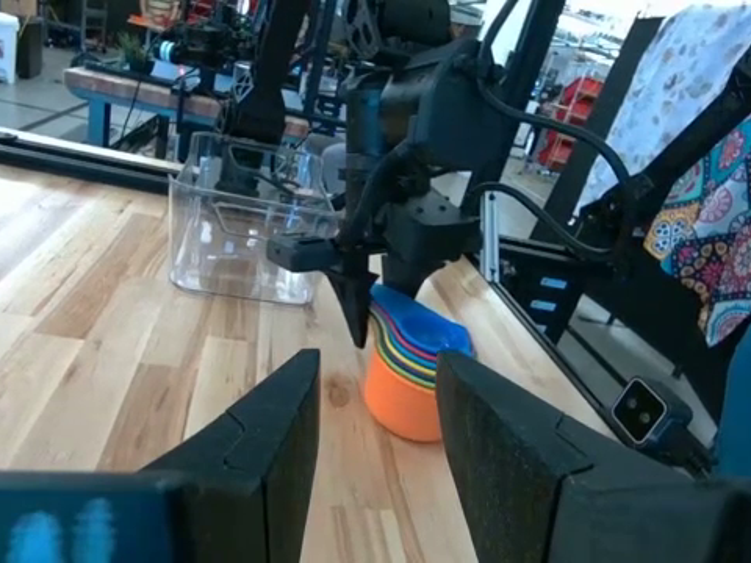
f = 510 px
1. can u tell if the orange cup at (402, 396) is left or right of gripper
Right.
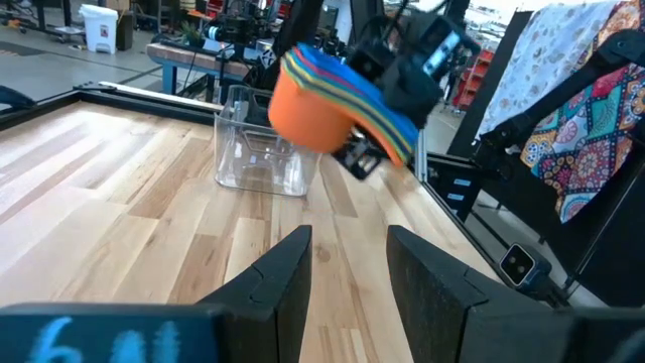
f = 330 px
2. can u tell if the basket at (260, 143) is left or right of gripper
Left.
